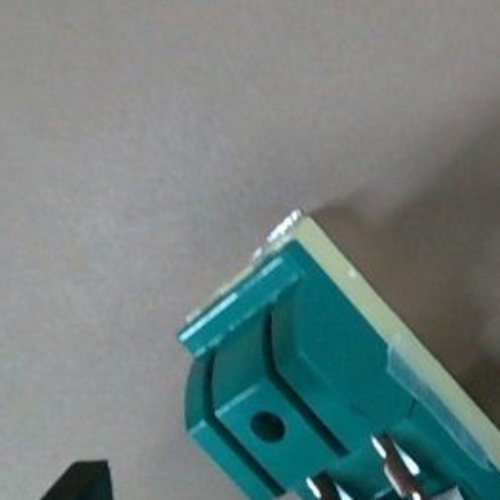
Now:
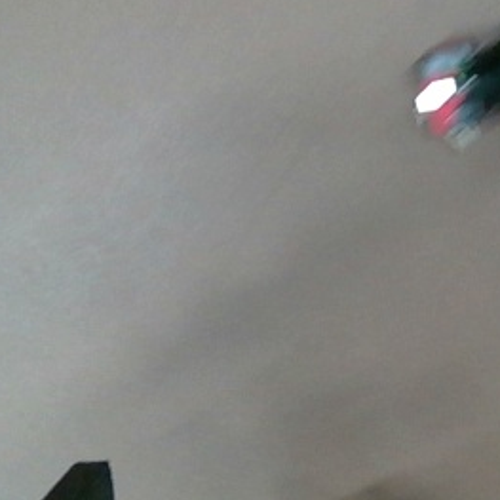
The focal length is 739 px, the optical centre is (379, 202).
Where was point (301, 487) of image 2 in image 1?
[208, 194]
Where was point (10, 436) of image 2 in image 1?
out of view
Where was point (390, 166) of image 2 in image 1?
out of view
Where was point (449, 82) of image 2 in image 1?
out of view
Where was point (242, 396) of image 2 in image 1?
[93, 46]
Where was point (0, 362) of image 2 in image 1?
out of view
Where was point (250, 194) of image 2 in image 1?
out of view
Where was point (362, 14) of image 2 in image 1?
out of view
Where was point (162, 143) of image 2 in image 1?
out of view
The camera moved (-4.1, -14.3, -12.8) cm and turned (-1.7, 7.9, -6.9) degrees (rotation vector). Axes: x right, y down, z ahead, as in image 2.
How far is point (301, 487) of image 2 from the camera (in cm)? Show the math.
Same point in image 1: (208, 194)
Lens distortion: small
Corrected for the turn = (208, 194) rotated by (1.7, -7.9, 6.9) degrees = (100, 144)
Parallax in y = 144 - 487 = -343 px
Pixels from centre = 144 - 202 = -58 px
Depth = (focal length * move down - pixels from centre * move ahead) / parallax = (739 * (-14.3) - (-58) * (-12.8)) / (-343) = (-10567.7 - 742.4) / (-343) = -11310.1 / (-343) = 33.0 cm
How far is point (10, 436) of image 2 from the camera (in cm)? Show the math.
Same point in image 1: out of view, so can't triangulate
Depth by eye ~ 33.9 cm
